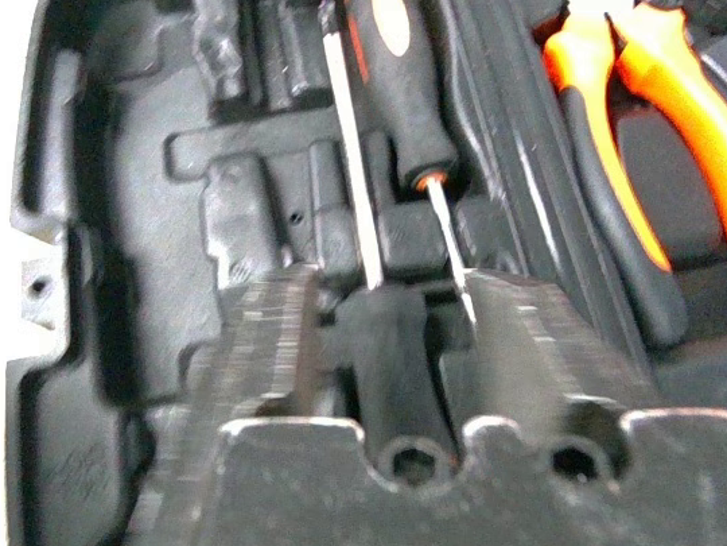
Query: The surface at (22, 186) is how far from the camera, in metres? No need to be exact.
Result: Around 0.15 m.
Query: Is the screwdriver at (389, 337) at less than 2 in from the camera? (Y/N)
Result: N
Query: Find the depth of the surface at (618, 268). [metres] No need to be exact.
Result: 0.14 m or so.
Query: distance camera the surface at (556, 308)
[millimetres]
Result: 71 mm.
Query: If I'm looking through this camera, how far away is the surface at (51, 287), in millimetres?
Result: About 143 mm from the camera.
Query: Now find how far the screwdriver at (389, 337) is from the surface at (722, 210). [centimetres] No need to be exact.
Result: It comes to 11 cm.
